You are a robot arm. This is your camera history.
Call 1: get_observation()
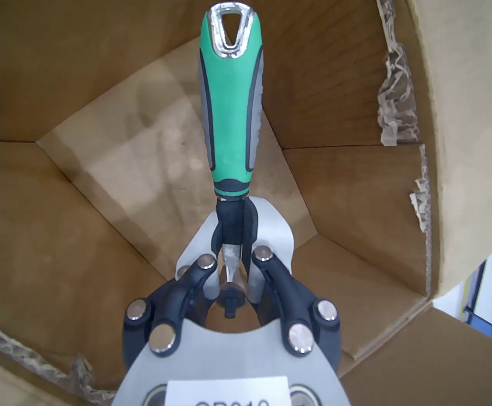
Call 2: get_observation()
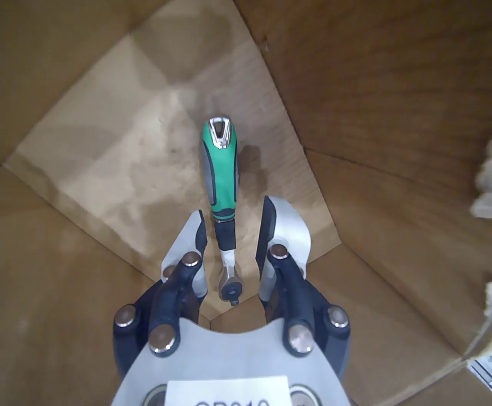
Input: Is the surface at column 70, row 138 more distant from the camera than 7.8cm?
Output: yes
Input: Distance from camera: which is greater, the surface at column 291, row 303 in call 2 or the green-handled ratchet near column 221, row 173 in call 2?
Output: the green-handled ratchet near column 221, row 173 in call 2
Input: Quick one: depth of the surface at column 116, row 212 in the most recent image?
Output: 18.4cm
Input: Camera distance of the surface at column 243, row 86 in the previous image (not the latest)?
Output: 7.5cm
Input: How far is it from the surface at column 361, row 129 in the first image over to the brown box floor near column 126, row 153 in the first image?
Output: 21.9cm
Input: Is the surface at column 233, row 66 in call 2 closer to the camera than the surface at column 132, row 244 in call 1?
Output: yes
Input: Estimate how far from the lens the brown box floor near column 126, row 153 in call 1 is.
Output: 20.0cm
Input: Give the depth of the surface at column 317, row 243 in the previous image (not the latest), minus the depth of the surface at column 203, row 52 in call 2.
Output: 14.8cm
